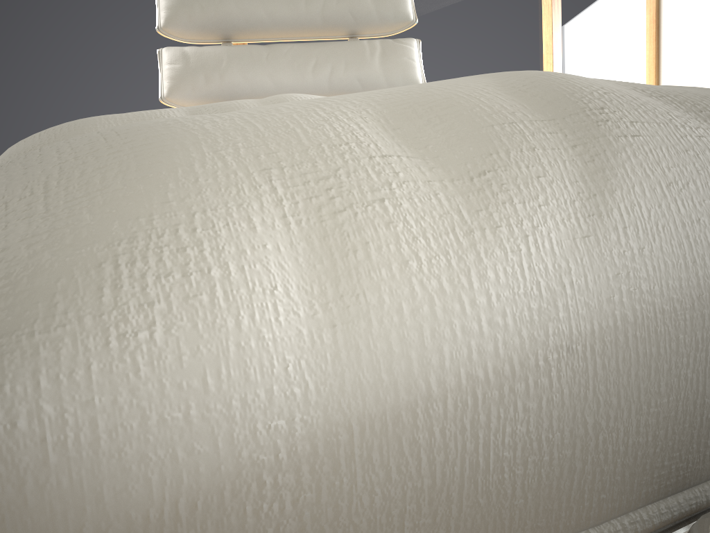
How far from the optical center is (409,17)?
136cm

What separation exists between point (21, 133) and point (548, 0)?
2705 mm

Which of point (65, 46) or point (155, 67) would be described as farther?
point (155, 67)

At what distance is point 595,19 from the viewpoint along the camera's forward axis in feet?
11.7

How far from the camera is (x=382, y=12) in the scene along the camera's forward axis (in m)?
1.34

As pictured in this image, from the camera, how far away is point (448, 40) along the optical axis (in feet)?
9.80

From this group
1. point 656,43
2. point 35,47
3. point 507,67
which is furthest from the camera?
point 656,43

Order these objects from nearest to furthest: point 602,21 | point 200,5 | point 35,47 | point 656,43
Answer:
point 200,5, point 35,47, point 602,21, point 656,43

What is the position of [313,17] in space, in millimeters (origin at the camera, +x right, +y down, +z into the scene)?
(-91, -498, 1329)

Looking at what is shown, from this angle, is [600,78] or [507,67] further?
[600,78]

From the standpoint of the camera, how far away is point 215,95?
128 cm

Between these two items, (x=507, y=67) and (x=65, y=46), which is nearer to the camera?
(x=65, y=46)

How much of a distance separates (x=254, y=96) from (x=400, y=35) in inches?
67.9

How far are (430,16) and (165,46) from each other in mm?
1291

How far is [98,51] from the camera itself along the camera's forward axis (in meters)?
2.14

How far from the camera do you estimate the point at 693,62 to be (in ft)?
12.8

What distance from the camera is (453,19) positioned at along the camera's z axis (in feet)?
9.82

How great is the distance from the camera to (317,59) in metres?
1.29

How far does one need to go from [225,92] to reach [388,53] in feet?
1.16

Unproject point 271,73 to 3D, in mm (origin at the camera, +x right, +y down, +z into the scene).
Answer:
(-173, -361, 1270)

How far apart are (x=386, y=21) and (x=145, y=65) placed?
121cm

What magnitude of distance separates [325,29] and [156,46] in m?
1.13

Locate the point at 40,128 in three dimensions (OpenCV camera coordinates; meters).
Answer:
(-1.05, -0.40, 2.06)
